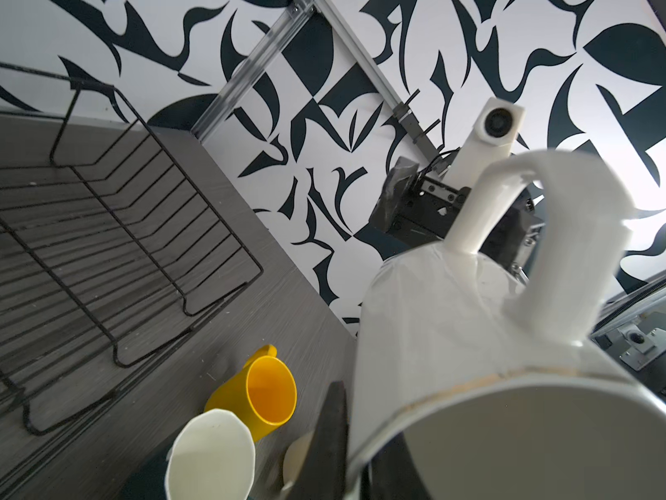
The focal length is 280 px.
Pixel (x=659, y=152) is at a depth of 55 centimeters.
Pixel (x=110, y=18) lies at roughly 44 centimeters from the camera.
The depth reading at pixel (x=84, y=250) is 39 centimeters.
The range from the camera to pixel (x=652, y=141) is 54 centimeters.
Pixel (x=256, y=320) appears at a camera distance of 56 centimeters.
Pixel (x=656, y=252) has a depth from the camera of 60 centimeters.
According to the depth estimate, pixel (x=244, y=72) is 71 centimeters from the camera.
